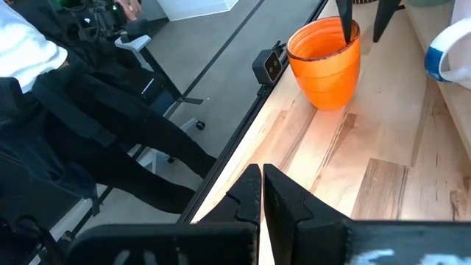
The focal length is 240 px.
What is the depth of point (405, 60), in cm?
35.2
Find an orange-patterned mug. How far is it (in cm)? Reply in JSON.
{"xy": [324, 58], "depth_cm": 27.0}
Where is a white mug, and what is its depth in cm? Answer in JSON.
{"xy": [453, 37], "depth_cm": 18.8}
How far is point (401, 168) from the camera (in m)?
0.262
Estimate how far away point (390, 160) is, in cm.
27.1
